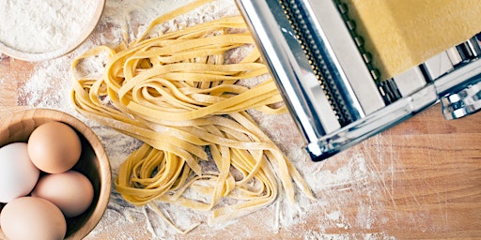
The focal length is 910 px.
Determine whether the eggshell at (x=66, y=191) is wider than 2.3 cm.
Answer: yes
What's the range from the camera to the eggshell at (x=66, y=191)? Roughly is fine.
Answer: approximately 79 cm
